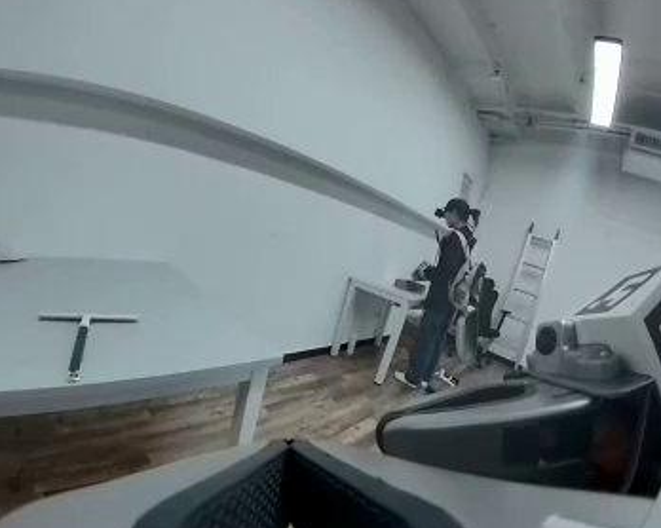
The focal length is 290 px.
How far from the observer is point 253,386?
653 mm

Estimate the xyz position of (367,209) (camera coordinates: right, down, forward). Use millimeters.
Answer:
(307, -449, 2385)

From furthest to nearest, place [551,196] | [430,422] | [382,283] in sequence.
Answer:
1. [551,196]
2. [382,283]
3. [430,422]

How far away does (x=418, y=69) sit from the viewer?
2332mm

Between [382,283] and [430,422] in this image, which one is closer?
[430,422]

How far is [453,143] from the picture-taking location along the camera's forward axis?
10.082 feet

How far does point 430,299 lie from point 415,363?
55.5 centimetres

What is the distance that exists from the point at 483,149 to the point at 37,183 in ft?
15.369

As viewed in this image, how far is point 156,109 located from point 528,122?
383.7 cm

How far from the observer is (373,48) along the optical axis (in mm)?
1887

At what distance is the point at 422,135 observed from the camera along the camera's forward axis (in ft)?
8.476

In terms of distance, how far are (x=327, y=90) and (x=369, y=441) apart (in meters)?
2.126

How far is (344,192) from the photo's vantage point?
2.138 metres

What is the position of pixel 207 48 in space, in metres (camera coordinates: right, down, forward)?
(-0.531, -1.029, 1.127)

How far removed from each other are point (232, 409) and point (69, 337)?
120.3cm

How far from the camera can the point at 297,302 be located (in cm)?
206.5

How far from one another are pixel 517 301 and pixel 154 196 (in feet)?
13.847

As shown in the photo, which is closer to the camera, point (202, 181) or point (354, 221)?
point (202, 181)

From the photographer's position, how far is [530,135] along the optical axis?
356.6cm

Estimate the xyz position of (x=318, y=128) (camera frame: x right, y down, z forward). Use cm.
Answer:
(-6.2, -83.6, 171.1)

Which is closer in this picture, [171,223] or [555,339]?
[555,339]

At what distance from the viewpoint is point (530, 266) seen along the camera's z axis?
3574 millimetres

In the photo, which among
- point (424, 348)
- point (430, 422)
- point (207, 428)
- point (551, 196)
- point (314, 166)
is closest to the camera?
point (430, 422)
